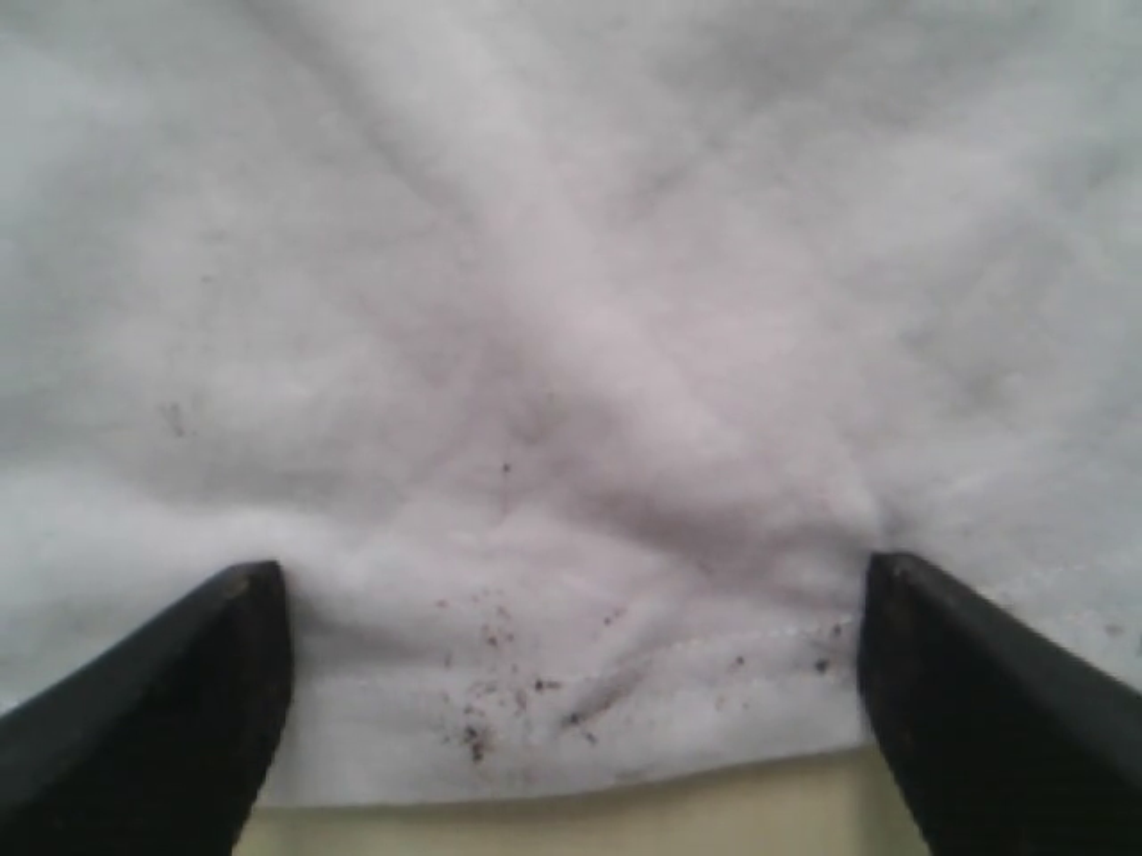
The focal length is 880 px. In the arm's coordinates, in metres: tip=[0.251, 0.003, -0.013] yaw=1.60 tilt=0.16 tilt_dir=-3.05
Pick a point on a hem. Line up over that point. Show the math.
Hem: pixel (714, 667)
Where the gripper would land: (580, 622)
Gap right in the image ~ 0.018 m
Gap up in the image ~ -0.007 m
Image right, in the arm's axes = (cos(yaw), sin(yaw)) = (cos(1.60), sin(1.60)) = (-0.029, 1.000)
Image up, in the arm's axes = (-sin(yaw), cos(yaw)) = (-1.000, -0.029)
Move = gap right * image right + gap up * image up = 0.018 * (-0.029, 1.000) + (-0.007) * (-1.000, -0.029) = (0.006, 0.018) m
New position = tip + move = (0.251, 0.003) + (0.006, 0.018) = (0.257, 0.021) m
Distance to move = sqrt(0.006**2 + 0.018**2) = 0.019 m
Lined up before the move (within 0.02 m)? 0.019 < 0.02, so yes
